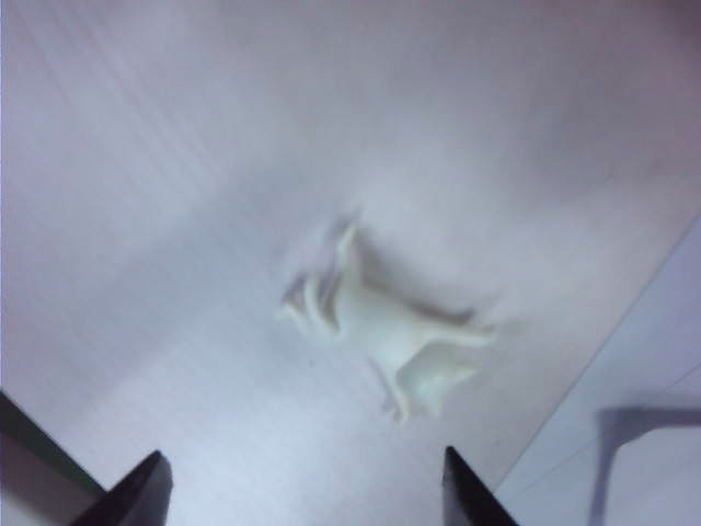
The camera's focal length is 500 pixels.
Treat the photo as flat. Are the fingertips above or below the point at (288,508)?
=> Above
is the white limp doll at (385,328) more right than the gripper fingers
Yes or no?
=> Yes
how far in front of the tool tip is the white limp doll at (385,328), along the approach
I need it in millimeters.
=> 62
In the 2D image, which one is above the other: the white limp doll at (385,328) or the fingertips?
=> The white limp doll at (385,328)
